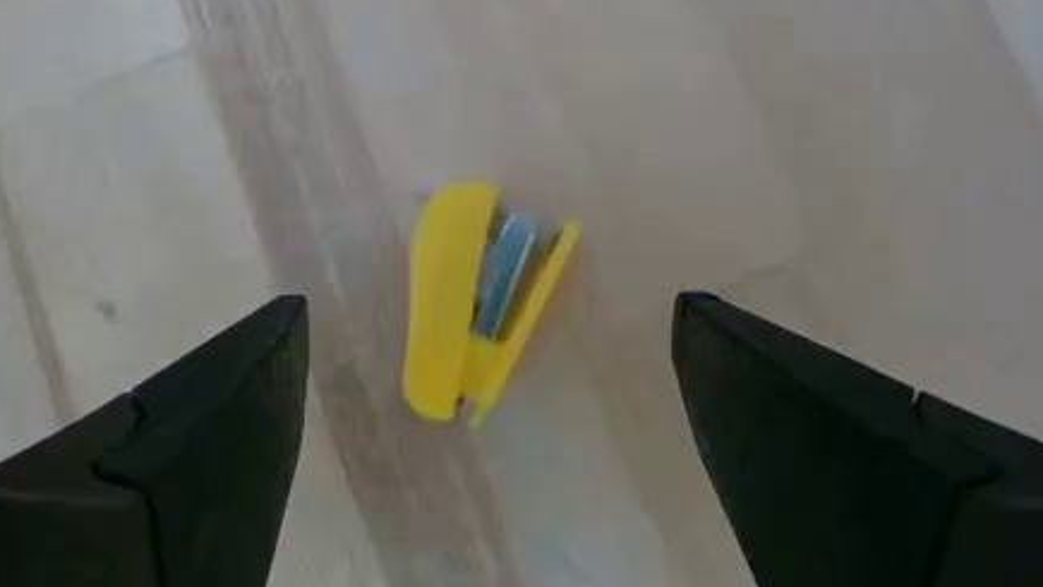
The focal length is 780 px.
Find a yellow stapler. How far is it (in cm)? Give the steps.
Position in the image: (487, 257)
Endpoints: (410, 406), (507, 211)
Size in pixels = √((507 - 410)² + (406 - 211)²) = 218 px
Actual size ≈ 3.6 cm
Depth = focal length × actual size / size in pixels = 780 × 3.6 / 218 = 12.9 cm
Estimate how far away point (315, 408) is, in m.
0.139
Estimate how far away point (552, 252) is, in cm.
13.4
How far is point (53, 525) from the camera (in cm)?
4.6
